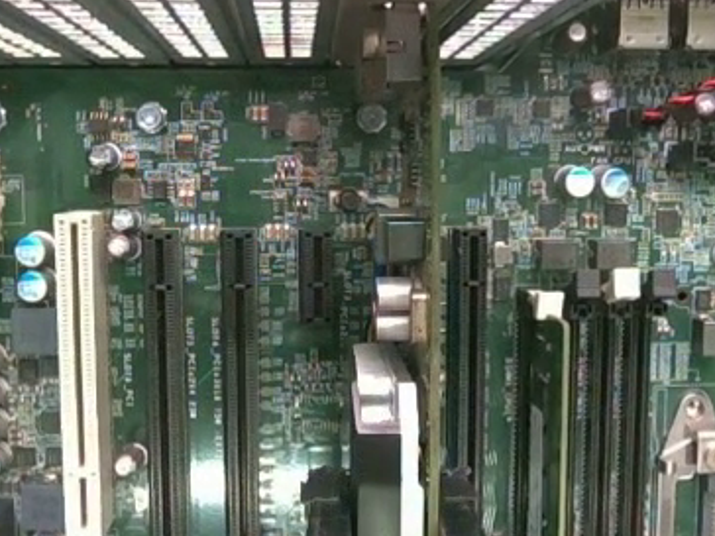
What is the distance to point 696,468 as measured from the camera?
0.728ft

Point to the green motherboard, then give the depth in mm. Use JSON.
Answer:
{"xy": [230, 152], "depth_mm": 206}

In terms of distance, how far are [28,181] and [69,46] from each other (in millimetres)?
48

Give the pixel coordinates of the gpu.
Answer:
(387, 436)

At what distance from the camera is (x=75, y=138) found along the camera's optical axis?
0.664ft

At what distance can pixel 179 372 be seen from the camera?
21.1 centimetres

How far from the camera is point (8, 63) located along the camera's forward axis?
195mm

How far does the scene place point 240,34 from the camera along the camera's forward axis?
6.21 inches

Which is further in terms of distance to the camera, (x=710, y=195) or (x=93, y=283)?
(x=710, y=195)

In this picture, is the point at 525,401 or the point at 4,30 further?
the point at 525,401

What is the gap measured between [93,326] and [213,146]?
2.22 inches

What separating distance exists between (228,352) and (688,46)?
0.145 meters

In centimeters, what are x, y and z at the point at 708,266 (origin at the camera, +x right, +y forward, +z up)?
(9.9, 21.9, 0.1)

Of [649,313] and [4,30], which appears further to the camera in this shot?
[649,313]

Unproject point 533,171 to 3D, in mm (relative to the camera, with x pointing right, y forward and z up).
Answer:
(48, 213, 27)

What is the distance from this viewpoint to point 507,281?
0.215 metres

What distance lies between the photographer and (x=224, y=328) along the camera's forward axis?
0.210 meters

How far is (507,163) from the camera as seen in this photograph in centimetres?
21.2

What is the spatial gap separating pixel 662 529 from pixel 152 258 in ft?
0.538
